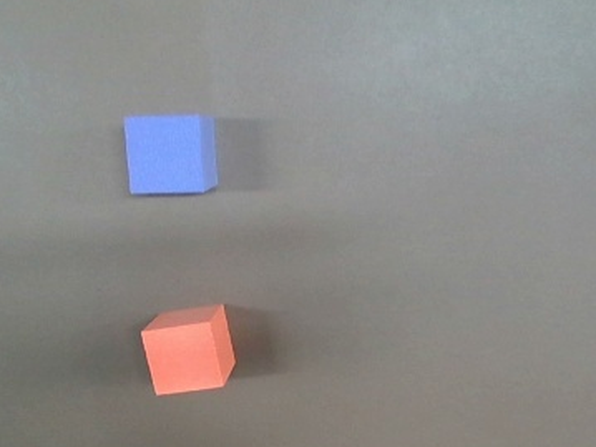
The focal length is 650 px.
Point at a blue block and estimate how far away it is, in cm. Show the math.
Pixel: (171, 155)
Edges: (127, 154), (214, 154)
Size in pixels = 214 − 127 = 87 px
True size ≈ 7.2 cm
Depth = focal length × true size ÷ size in pixels = 650 × 7.2 ÷ 87 = 53.8 cm
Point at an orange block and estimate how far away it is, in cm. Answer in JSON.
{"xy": [186, 341], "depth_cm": 56.9}
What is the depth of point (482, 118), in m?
0.563
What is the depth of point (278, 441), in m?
0.659
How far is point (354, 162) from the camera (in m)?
0.577
